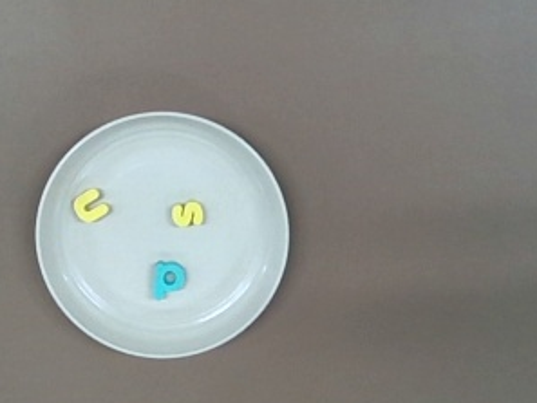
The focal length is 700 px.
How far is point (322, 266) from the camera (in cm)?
57.6
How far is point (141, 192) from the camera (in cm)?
55.9
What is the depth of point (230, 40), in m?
0.547
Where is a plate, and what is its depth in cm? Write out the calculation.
Pixel: (161, 219)
Edge pixels: (37, 234), (288, 234)
Size in the image = 288 - 37 = 251 px
Physical size ≈ 19.7 cm
Depth = focal length · physical size / size in the image = 700 · 19.7 / 251 = 54.9 cm
